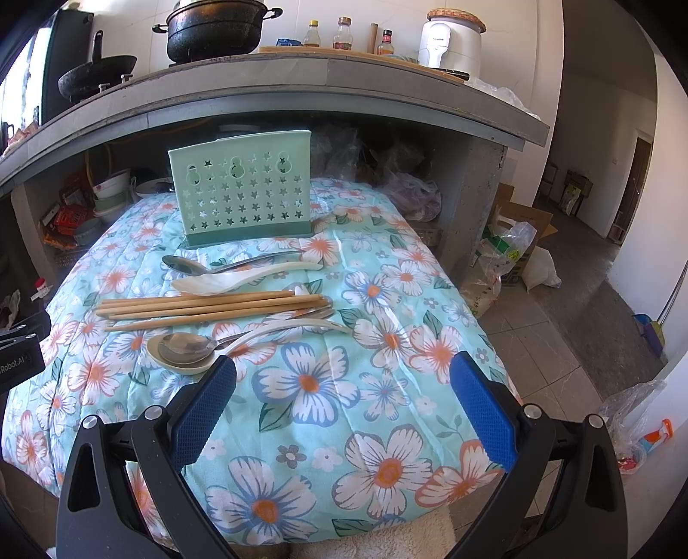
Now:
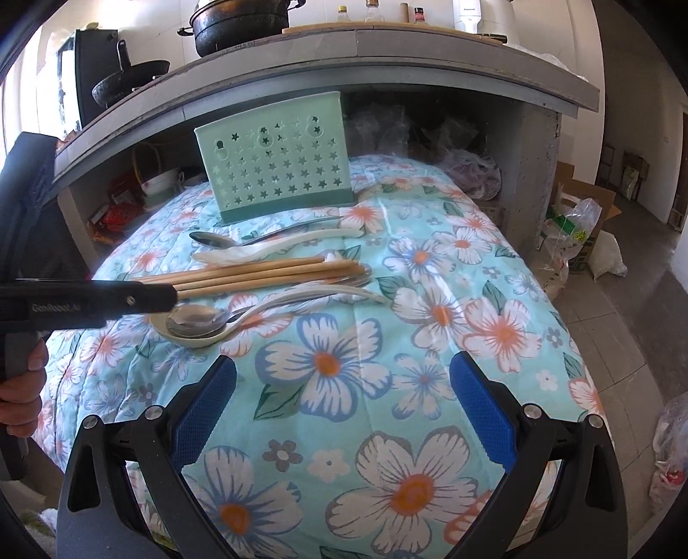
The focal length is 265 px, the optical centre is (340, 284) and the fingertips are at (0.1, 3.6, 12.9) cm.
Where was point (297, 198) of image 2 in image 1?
[261, 227]
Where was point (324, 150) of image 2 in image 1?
[289, 185]
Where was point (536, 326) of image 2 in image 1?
[467, 347]
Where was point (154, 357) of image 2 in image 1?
[152, 384]
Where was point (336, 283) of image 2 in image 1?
[306, 315]
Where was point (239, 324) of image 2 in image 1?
[228, 352]
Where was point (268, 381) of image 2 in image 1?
[265, 400]
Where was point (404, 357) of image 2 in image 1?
[366, 375]
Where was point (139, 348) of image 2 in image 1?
[133, 375]
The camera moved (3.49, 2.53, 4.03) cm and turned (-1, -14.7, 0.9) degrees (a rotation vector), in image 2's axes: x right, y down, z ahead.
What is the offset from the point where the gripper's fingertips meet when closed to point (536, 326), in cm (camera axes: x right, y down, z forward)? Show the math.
Match in image 1: (467, 347)
Lens distortion: too large to triangulate
Depth by eye ≈ 16.2 cm
Right of the camera ≈ 15.2 cm
Down from the camera ≈ 3.3 cm
From the fingertips = (right, down, depth) − fingertips = (15.2, 3.3, 16.2) − (0.1, 3.6, 12.9) = (15.1, -0.3, 3.3) cm
Is that point where the fingertips would close? no
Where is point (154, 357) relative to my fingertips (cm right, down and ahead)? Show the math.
Match in image 1: (152, 384)
Lens distortion: large, but it mostly cancels out here
With the camera's turn undone = (152, 384) rotated by (1, 14.7, -0.9) degrees = (242, 368)
Disparity in x = 242 − 154 = 88 px
Pixels from centre = 242 − 340 = -98 px
Depth = (focal length × move right − pixels from centre × move ahead) / disparity = (265 × 3.49 − (-98) × 4.03) / 88 = (924.85 − (-394.94)) / 88 = 1319.79 / 88 = 15.0 cm
Right of the camera ≈ -13.4 cm
Down from the camera ≈ 5.3 cm
From the fingertips = (right, down, depth) − fingertips = (-13.4, 5.3, 15.0) − (0.1, 3.6, 12.9) = (-13.5, 1.7, 2.1) cm
Is that point where the fingertips would close? no
